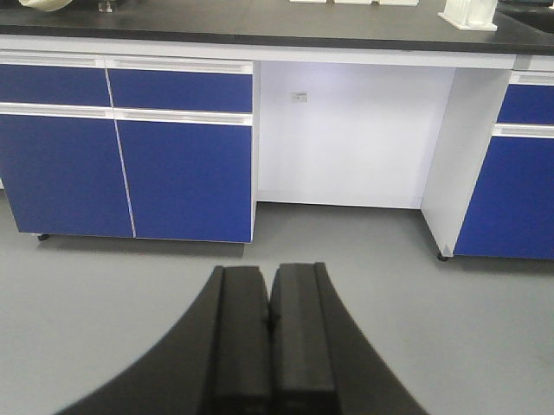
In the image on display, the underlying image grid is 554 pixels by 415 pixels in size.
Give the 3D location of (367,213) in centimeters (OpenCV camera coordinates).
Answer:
(39.5, 9.9, 170.6)

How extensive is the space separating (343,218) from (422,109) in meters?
0.499

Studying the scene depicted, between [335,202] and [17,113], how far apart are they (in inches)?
44.62

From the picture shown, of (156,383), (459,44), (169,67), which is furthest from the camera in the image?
(169,67)

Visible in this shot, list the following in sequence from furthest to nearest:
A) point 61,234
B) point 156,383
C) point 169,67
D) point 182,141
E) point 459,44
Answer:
point 61,234
point 182,141
point 169,67
point 459,44
point 156,383

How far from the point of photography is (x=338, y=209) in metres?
1.724

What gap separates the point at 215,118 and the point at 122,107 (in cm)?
25.9

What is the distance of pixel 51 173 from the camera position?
130.0cm

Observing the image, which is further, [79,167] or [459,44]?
[79,167]

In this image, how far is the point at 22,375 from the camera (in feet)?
3.483

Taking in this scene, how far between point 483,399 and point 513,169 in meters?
0.617

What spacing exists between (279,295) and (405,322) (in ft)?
4.146

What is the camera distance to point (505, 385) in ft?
3.515

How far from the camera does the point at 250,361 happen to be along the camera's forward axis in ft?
0.266

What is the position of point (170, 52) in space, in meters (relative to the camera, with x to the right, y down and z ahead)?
(-0.249, -0.350, 1.087)

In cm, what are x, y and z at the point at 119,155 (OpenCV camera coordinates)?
(-44.2, -10.1, 125.8)

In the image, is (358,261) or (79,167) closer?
(79,167)

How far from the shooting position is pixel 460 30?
3.729 feet

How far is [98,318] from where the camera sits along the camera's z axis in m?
1.222

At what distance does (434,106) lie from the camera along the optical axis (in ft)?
4.881

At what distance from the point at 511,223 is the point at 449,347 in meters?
0.430

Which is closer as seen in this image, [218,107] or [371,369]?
[371,369]

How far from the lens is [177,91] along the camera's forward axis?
1148 millimetres
